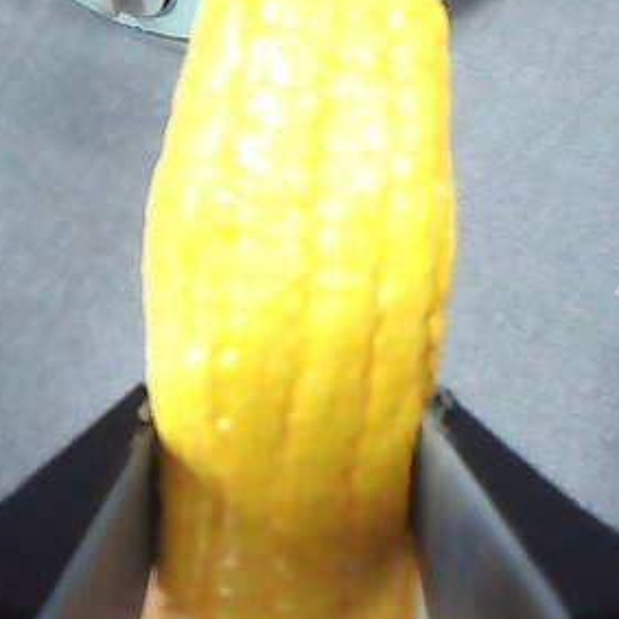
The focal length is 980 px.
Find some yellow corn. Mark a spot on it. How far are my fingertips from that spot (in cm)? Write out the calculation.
Where the fingertips would meet: pixel (307, 454), depth ≈ 12.3 cm
Yellow corn: pixel (298, 215), depth ≈ 10.4 cm
Forward = object depth - fingertip depth = 10.4 - 12.3 = -1.9 cm
Right of the fingertips ≈ -0.1 cm
Down from the fingertips ≈ -3.0 cm
Total distance = √(forward² + right² + down²) = √((-1.9)² + (-0.1)² + (-3.0)²) = 3.6 cm
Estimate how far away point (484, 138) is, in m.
0.41
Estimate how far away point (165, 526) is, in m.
0.12
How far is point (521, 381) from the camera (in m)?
0.38
